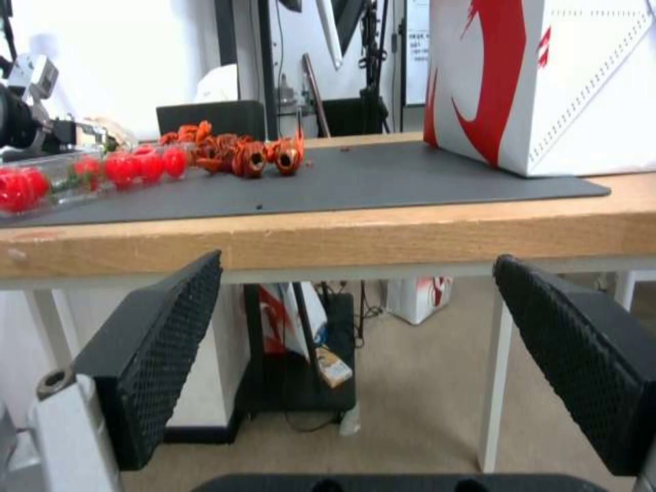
Query: Could you check which is nearer to the camera, the spot at pixel 400,295 or the spot at pixel 247,71? Reply in plain English.
Result: Going with the spot at pixel 247,71.
Query: Depth estimate for the spot at pixel 285,155, please. Reply in plain English.
Result: Roughly 37.2cm from the viewpoint.
Query: Measure the spot at pixel 600,405 to the spot at pixel 400,295, straight line. Reply in plain English.
Result: It's about 163.9cm.
Query: closest to cam between the spot at pixel 65,216 and the spot at pixel 562,263? Reply in plain English.
Result: The spot at pixel 562,263, it seems.
Query: What distance separates the spot at pixel 315,85 from the camera? Reply in plain English.
Result: Approximately 259.6cm.
Query: How far away from the viewer does the spot at pixel 600,405 sit? Reply in plain English.
Result: 7.5cm or so.
Query: Determine the distance from the spot at pixel 562,263 to the spot at pixel 65,216. Reply in plain English.
Result: roughly 38.7cm
